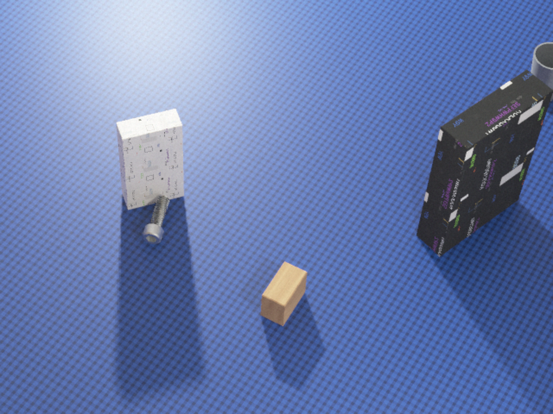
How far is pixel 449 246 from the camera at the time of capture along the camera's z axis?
206.3 centimetres

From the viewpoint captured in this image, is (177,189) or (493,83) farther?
(493,83)

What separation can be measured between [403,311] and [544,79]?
1.707ft

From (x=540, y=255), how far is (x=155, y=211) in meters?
0.630

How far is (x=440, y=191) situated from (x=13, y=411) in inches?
28.37

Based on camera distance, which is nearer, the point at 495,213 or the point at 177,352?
the point at 177,352

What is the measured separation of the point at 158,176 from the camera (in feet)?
6.734

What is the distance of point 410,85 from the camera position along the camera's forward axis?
90.17 inches

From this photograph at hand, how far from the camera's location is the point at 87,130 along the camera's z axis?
2194 millimetres

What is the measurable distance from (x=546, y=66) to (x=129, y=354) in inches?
34.31

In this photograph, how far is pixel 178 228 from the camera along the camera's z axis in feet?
6.812

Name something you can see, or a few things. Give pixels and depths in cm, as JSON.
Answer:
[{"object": "box", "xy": [150, 158], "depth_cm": 201.0}, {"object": "block", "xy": [283, 293], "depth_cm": 194.0}]

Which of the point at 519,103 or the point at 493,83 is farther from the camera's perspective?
the point at 493,83

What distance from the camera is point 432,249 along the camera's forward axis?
2071mm

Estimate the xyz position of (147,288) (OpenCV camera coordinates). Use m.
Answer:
(-0.203, 0.128, 2.004)

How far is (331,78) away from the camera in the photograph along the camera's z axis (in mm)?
2293

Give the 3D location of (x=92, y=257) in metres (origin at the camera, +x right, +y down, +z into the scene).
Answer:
(-0.293, 0.081, 2.035)

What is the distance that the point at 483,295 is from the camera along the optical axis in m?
2.024
